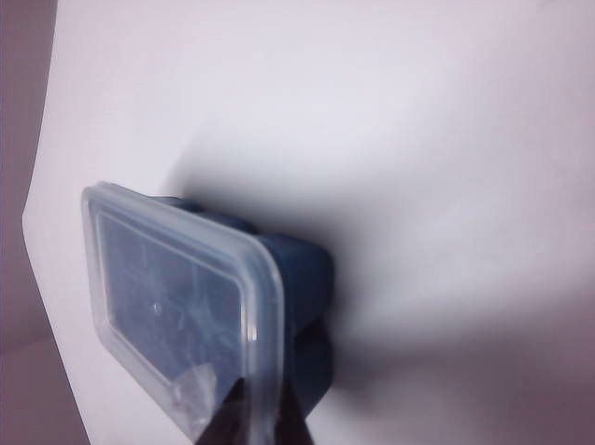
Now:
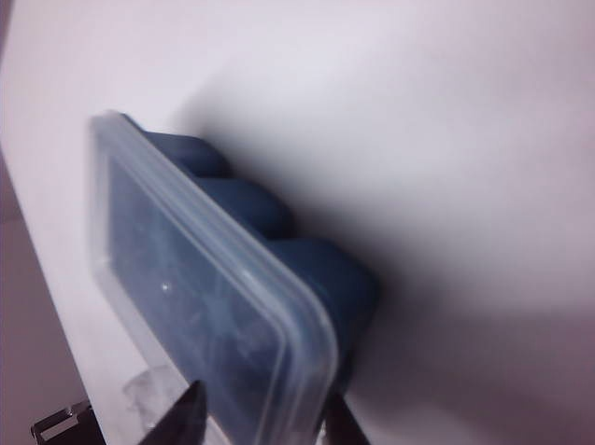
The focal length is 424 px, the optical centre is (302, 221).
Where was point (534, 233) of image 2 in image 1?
[397, 245]
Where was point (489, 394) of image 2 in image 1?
[405, 390]
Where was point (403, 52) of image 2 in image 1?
[296, 132]
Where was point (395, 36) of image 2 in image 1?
[289, 122]
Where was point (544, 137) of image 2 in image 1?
[384, 174]
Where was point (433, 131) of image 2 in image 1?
[324, 183]
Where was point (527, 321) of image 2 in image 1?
[410, 317]
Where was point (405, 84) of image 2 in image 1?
[301, 153]
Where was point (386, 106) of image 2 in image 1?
[293, 171]
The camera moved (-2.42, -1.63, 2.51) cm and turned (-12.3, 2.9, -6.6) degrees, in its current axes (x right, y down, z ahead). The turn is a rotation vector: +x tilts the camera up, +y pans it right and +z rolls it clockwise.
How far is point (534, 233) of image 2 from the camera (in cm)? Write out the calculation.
Same point in image 1: (397, 245)
Lens distortion: small
Without the rotation = (397, 245) rotated by (12.3, -2.9, 6.6) degrees = (377, 163)
Parallax in x = 377 - 534 = -157 px
Pixels from centre = 377 - 302 = 75 px
Depth = (focal length · move right - pixels from centre · move ahead) / parallax = (424 · (-2.42) - 75 · 2.51) / (-157) = (-1026.08 - 188.25) / (-157) = -1214.33 / (-157) = 7.7 cm
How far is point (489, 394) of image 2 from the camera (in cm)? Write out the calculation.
Same point in image 1: (405, 390)
Lens distortion: small
Without the rotation = (405, 390) rotated by (12.3, -2.9, 6.6) degrees = (363, 299)
Parallax in x = 363 - 489 = -126 px
Pixels from centre = 363 - 302 = 61 px
Depth = (focal length · move right - pixels from centre · move ahead) / parallax = (424 · (-2.42) - 61 · 2.51) / (-126) = (-1026.08 - 153.11) / (-126) = -1179.19 / (-126) = 9.4 cm
